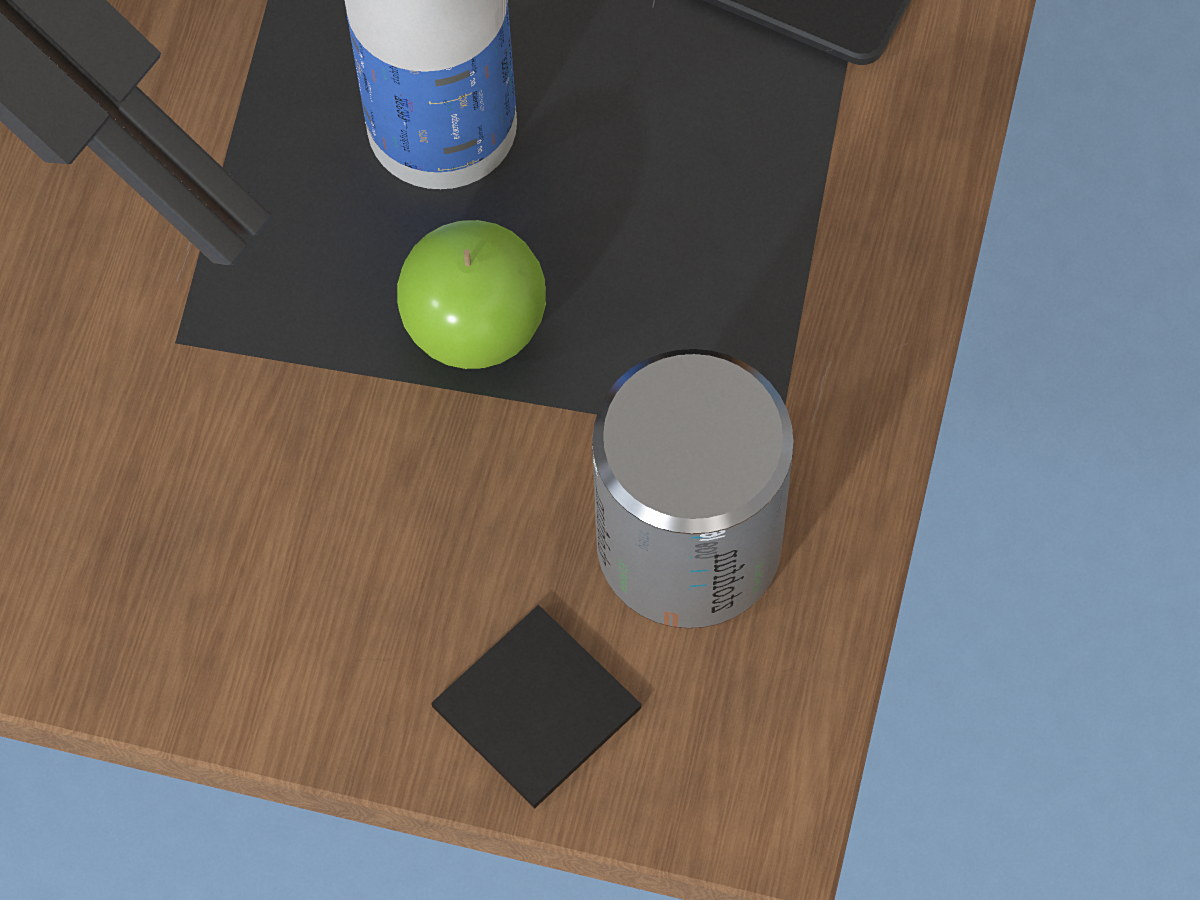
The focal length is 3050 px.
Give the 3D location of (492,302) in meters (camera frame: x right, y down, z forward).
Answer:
(-0.043, -0.058, 1.209)

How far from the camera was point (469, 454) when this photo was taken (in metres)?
1.239

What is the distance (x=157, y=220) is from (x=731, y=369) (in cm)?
28.7

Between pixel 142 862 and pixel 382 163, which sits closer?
pixel 382 163

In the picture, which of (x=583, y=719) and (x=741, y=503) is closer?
(x=741, y=503)

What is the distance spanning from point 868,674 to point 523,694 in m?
0.136

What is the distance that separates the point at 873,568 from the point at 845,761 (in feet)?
0.267

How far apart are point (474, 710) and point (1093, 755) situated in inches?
28.17

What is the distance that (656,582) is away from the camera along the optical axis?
1.164m

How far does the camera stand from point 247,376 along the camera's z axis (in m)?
1.254

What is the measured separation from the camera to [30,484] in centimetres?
123.7

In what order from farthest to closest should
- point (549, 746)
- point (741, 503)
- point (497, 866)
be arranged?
point (497, 866)
point (549, 746)
point (741, 503)

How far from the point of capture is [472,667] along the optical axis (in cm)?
119.8

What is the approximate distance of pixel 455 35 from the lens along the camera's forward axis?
118.1 centimetres

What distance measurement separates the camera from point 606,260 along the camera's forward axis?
4.175 feet

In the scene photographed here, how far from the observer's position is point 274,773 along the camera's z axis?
1187 mm

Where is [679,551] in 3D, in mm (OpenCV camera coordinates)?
(29, 38, 1128)
